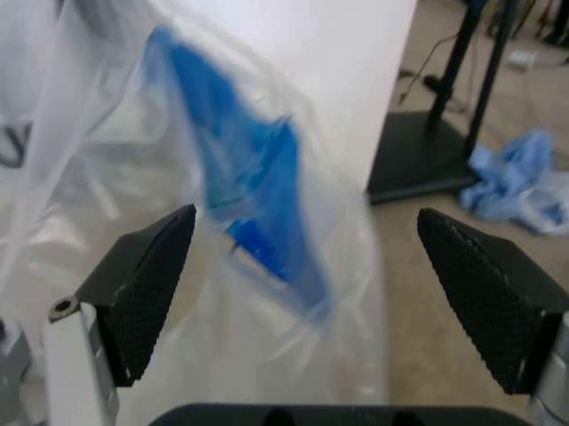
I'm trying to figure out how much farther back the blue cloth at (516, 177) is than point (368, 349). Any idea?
42.7 cm
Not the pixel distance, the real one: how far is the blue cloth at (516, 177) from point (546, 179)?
13.4 cm
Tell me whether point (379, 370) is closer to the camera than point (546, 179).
yes
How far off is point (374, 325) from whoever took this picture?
77.5 cm
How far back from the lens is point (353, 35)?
48.2 cm
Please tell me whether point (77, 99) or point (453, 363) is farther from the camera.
point (453, 363)
